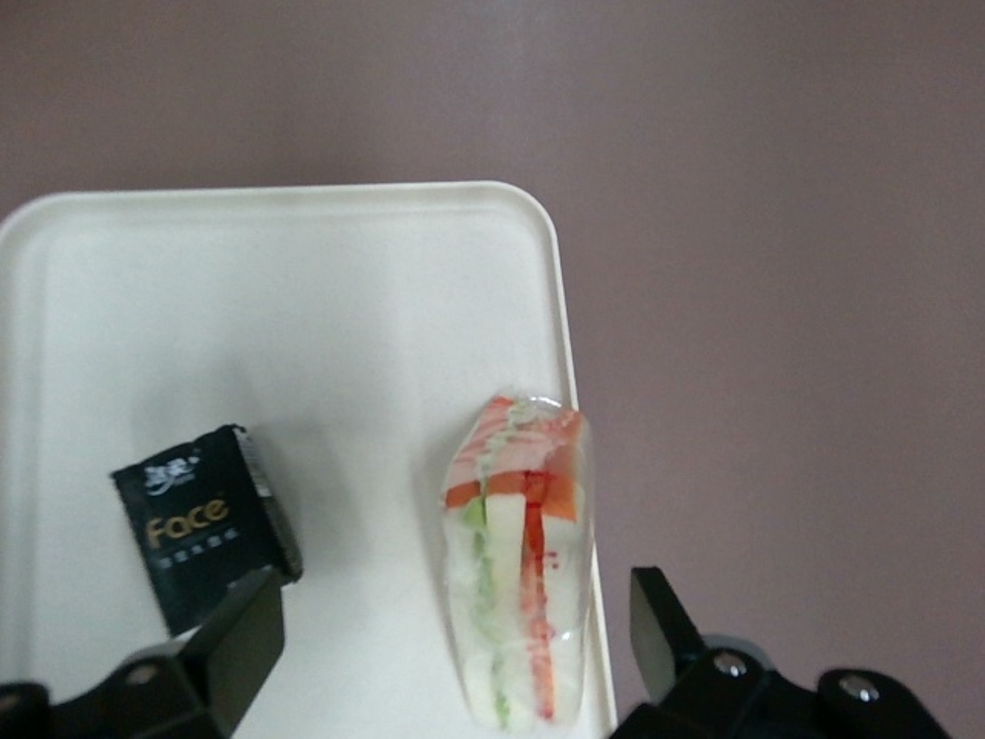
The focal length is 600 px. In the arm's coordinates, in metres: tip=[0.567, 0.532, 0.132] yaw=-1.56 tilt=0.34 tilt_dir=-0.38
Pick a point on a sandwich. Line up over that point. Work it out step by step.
Sandwich: at (517, 562)
Going straight down, the gripper lands at: (451, 548)
Error right in the image: about 0.023 m
Error up in the image: about -0.005 m
Image right, in the arm's axes = (cos(yaw), sin(yaw)) = (cos(-1.56), sin(-1.56)) = (0.011, -1.000)
Image up, in the arm's axes = (-sin(yaw), cos(yaw)) = (1.000, 0.011)
Move = error right * image right + error up * image up = 0.023 * (0.011, -1.000) + (-0.005) * (1.000, 0.011) = (-0.005, -0.023) m
Target = tip + move = (0.567, 0.532) + (-0.005, -0.023) = (0.562, 0.509) m
Distance to move = sqrt((-0.005)^2 + (-0.023)^2) = 0.024 m
Lined up to begin with (within 0.02 m)? 0.024 >= 0.02, so no
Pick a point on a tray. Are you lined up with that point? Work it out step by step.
Tray: at (308, 339)
Going straight down, the gripper lands at: (451, 548)
Error right in the image: about -0.067 m
Error up in the image: about 0.095 m
Image right, in the arm's axes = (cos(yaw), sin(yaw)) = (cos(-1.56), sin(-1.56)) = (0.011, -1.000)
Image up, in the arm's axes = (-sin(yaw), cos(yaw)) = (1.000, 0.011)
Move = error right * image right + error up * image up = -0.067 * (0.011, -1.000) + 0.095 * (1.000, 0.011) = (0.094, 0.068) m
Target = tip + move = (0.567, 0.532) + (0.094, 0.068) = (0.661, 0.600) m
Distance to move = sqrt(0.094^2 + 0.068^2) = 0.116 m
Lined up (within 0.02 m)? 0.116 >= 0.02, so no
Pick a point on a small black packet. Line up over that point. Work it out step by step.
Small black packet: at (208, 524)
Going straight down, the gripper lands at: (451, 548)
Error right in the image: about -0.099 m
Error up in the image: about 0.008 m
Image right, in the arm's axes = (cos(yaw), sin(yaw)) = (cos(-1.56), sin(-1.56)) = (0.011, -1.000)
Image up, in the arm's axes = (-sin(yaw), cos(yaw)) = (1.000, 0.011)
Move = error right * image right + error up * image up = -0.099 * (0.011, -1.000) + 0.008 * (1.000, 0.011) = (0.007, 0.099) m
Target = tip + move = (0.567, 0.532) + (0.007, 0.099) = (0.574, 0.631) m
Distance to move = sqrt(0.007^2 + 0.099^2) = 0.099 m
Lined up to begin with (within 0.02 m)? 0.099 >= 0.02, so no
